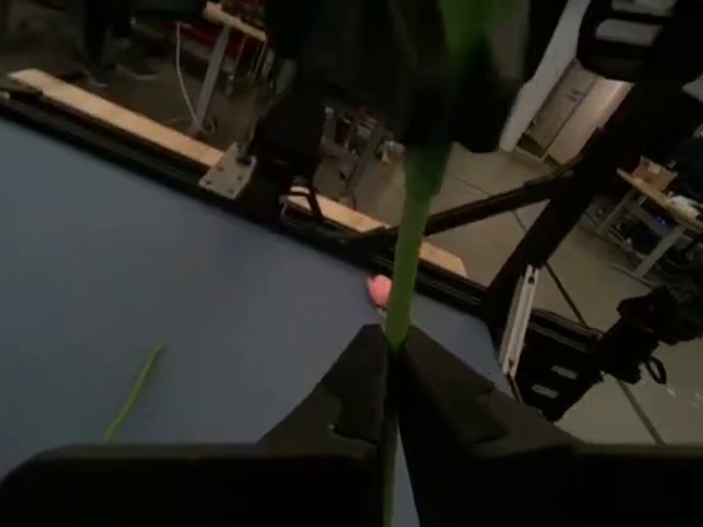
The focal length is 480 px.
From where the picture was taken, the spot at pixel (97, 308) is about 0.39 m away.
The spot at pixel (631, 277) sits 4.40 m from the camera.
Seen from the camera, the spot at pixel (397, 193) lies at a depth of 3.63 m.
